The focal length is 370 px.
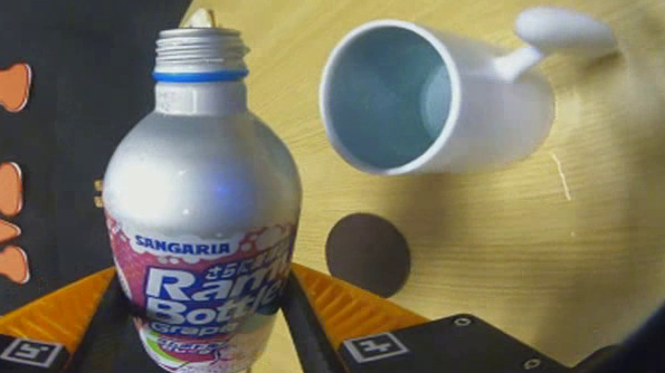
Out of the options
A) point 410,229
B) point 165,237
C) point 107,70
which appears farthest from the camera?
point 107,70

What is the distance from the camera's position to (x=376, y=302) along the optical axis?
0.382ft

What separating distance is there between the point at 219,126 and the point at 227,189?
0.020 meters

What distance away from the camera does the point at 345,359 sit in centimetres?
8.0

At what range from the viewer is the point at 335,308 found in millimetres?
111

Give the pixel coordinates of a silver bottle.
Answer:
(201, 195)

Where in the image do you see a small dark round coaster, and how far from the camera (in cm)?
(367, 254), 23.4 cm

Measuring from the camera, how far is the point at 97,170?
0.531m

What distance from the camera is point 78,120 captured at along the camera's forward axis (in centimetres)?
49.9

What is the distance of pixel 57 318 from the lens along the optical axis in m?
0.078

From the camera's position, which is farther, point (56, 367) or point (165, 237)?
point (165, 237)

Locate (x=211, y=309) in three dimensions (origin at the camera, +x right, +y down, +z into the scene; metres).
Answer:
(-0.034, 0.045, 0.104)

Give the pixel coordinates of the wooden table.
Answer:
[596, 229]

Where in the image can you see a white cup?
[437, 101]

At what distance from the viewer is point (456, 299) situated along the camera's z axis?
18.1cm

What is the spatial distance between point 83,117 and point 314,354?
2.004 feet

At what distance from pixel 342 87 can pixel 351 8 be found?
12.0 cm

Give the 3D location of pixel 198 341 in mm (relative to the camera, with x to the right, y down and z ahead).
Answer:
(-40, 63, 111)

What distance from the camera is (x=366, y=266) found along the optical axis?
23.6cm

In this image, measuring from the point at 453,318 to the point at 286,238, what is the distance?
0.194 feet
